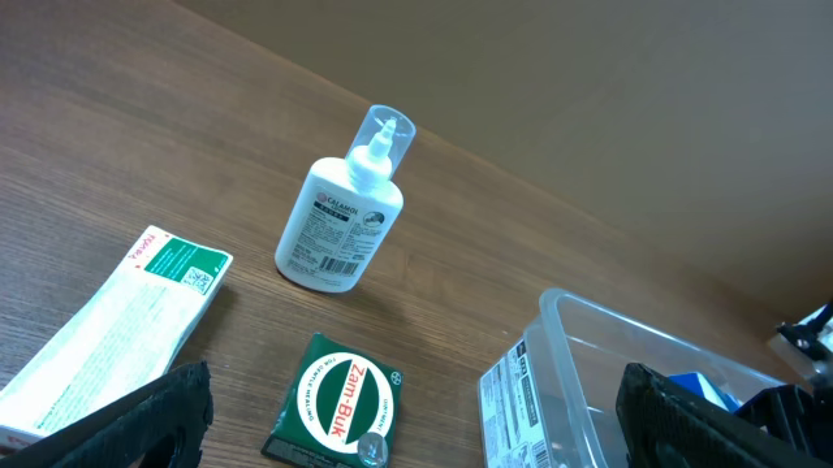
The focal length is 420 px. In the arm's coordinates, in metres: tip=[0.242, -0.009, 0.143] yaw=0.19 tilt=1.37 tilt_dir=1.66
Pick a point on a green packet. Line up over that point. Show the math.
Green packet: pixel (342, 395)
Spot straight below the gripper: below the picture
Gap right in the picture: about 0.024 m
Gap up in the picture: about 0.072 m
Picture right, in the arm's axes = (cos(yaw), sin(yaw)) = (cos(0.19), sin(0.19)) = (0.982, 0.189)
Picture up, in the arm's axes = (-sin(yaw), cos(yaw)) = (-0.189, 0.982)
Move = gap right * picture right + gap up * picture up = 0.024 * (0.982, 0.189) + 0.072 * (-0.189, 0.982) = (0.010, 0.075) m
New position = tip + move = (0.242, -0.009) + (0.010, 0.075) = (0.252, 0.066) m
Length of the move = sqrt(0.010^2 + 0.075^2) = 0.076 m
Lined up before the move (within 0.02 m)? 0.076 >= 0.02, so no
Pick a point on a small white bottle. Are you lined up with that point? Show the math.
Small white bottle: pixel (348, 206)
Spot straight below the gripper: below the picture
Gap right in the picture: about -0.009 m
Gap up in the picture: about 0.160 m
Picture right, in the arm's axes = (cos(yaw), sin(yaw)) = (cos(0.19), sin(0.19)) = (0.982, 0.189)
Picture up, in the arm's axes = (-sin(yaw), cos(yaw)) = (-0.189, 0.982)
Move = gap right * picture right + gap up * picture up = -0.009 * (0.982, 0.189) + 0.160 * (-0.189, 0.982) = (-0.039, 0.155) m
New position = tip + move = (0.242, -0.009) + (-0.039, 0.155) = (0.203, 0.146) m
Length of the move = sqrt((-0.039)^2 + 0.155^2) = 0.160 m
Lined up (within 0.02 m)? 0.160 >= 0.02, so no
